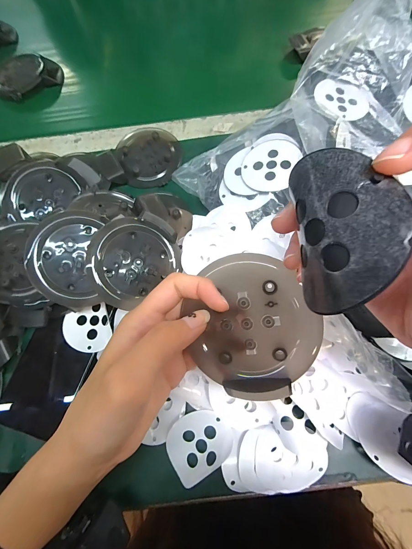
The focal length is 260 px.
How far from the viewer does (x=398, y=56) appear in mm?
253

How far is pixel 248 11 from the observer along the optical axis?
57.9cm

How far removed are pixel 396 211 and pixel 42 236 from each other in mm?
258

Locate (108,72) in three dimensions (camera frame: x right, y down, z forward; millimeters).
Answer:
(-253, -521, 660)

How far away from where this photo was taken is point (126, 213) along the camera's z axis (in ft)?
0.940

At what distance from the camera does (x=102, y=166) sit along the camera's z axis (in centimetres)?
31.4

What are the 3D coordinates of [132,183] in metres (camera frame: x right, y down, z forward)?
(-0.095, -0.117, 0.331)

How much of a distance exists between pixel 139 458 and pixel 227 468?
0.088 metres

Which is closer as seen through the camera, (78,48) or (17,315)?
(17,315)

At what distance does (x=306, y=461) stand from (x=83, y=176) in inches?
14.09

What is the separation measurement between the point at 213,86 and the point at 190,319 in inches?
33.63

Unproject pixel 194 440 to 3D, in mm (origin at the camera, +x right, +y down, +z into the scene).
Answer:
(-10, 146, 226)

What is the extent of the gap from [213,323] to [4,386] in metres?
0.228

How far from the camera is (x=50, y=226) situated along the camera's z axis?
0.236 meters

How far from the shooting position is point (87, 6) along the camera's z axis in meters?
0.538

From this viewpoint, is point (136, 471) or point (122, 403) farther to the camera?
point (136, 471)

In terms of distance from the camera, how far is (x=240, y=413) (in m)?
0.228

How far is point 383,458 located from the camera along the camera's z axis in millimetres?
209

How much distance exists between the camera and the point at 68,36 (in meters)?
0.567

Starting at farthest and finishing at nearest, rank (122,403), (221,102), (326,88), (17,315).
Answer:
(221,102) → (326,88) → (17,315) → (122,403)

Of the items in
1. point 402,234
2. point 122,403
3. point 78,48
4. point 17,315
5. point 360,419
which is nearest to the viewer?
point 402,234

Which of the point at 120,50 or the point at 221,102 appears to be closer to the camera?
the point at 120,50
